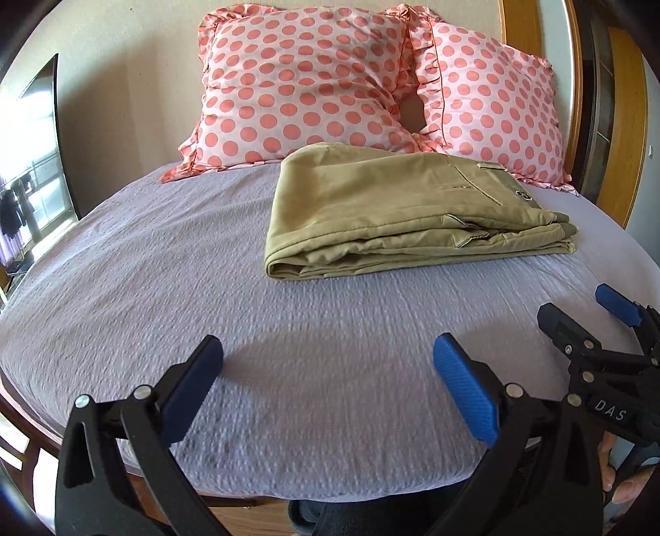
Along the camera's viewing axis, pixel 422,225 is 149 millimetres out.
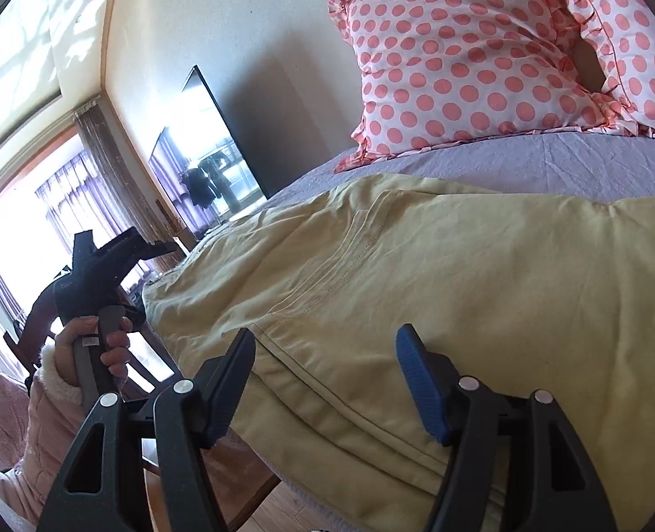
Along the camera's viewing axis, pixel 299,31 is 538 millimetres out.
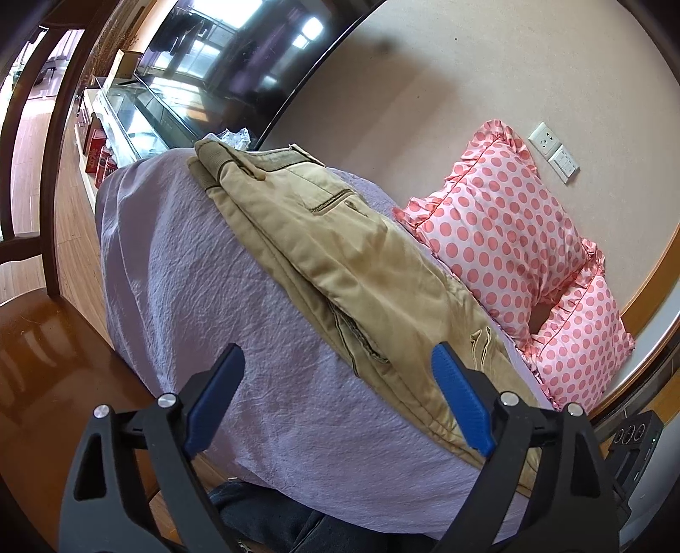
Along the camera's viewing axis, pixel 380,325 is 132 millimetres out.
